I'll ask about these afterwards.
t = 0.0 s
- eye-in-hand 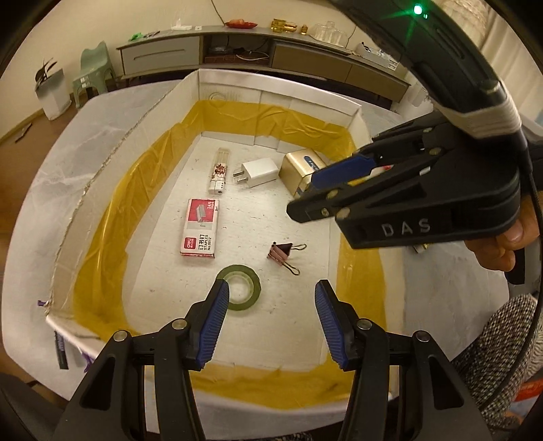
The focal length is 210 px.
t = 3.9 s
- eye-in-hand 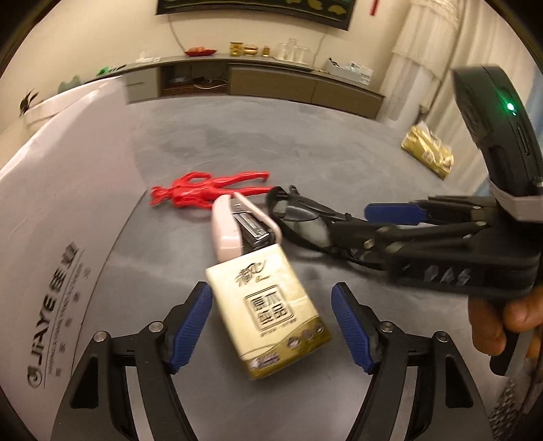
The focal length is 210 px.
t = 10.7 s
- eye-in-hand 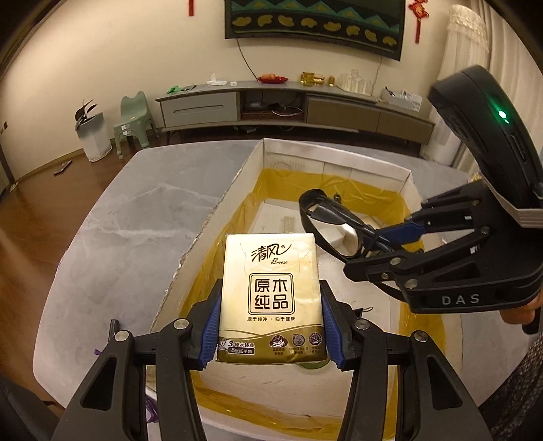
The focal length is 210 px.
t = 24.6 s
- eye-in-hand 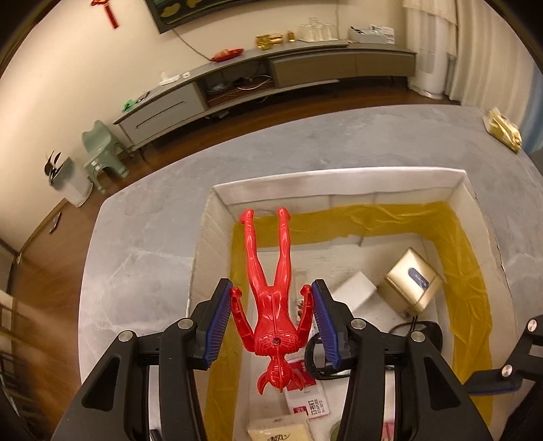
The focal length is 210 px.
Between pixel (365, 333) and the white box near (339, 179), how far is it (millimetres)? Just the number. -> 108
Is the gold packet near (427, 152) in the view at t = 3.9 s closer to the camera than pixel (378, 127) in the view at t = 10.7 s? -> yes
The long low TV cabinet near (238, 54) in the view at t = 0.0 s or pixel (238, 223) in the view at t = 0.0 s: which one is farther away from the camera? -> long low TV cabinet near (238, 54) in the view at t = 0.0 s
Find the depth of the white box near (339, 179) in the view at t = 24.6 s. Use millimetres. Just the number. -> 142
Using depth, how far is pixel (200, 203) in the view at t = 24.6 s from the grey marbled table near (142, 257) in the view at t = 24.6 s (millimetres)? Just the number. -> 137
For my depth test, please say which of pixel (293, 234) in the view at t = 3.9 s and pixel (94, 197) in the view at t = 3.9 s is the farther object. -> pixel (293, 234) in the view at t = 3.9 s
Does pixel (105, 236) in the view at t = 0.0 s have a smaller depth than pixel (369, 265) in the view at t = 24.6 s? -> yes
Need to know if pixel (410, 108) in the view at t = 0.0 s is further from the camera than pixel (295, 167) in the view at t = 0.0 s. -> yes
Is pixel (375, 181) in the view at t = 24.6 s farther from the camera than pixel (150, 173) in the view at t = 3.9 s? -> no
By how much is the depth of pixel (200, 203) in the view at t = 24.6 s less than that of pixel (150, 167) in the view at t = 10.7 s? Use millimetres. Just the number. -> 134
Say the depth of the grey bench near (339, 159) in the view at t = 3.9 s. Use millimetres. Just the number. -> 280
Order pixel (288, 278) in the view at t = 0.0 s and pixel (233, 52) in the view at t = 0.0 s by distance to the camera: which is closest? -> pixel (288, 278) in the view at t = 0.0 s
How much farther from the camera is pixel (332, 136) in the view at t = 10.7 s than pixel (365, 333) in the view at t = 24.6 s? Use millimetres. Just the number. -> 1460
